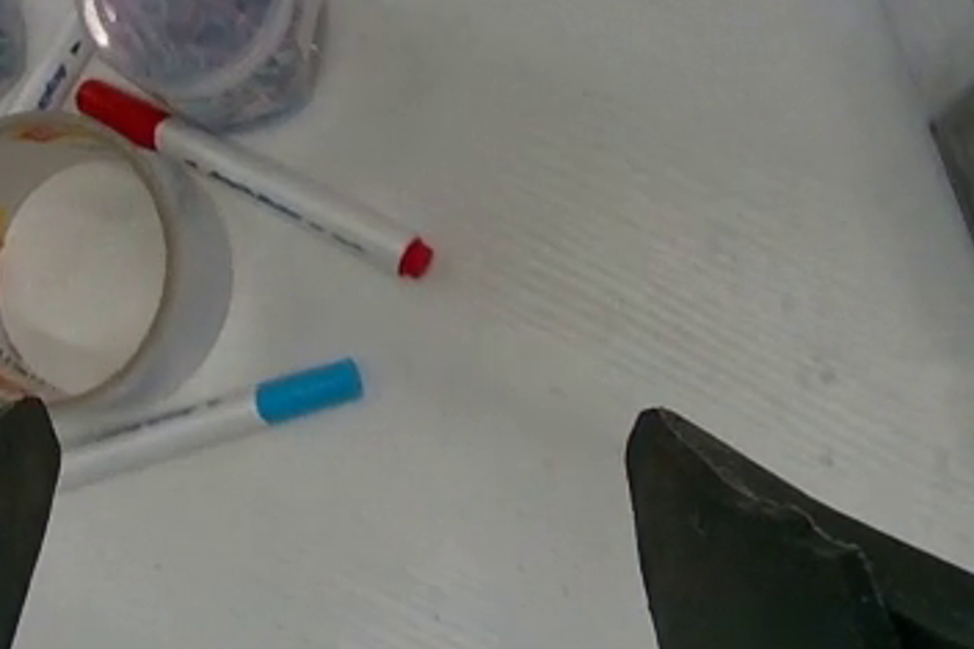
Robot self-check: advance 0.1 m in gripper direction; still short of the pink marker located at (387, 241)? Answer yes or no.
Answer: yes
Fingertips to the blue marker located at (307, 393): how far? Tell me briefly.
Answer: Looks like 0.170 m.
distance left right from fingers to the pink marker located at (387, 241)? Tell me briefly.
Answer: I'd say 0.006 m right.
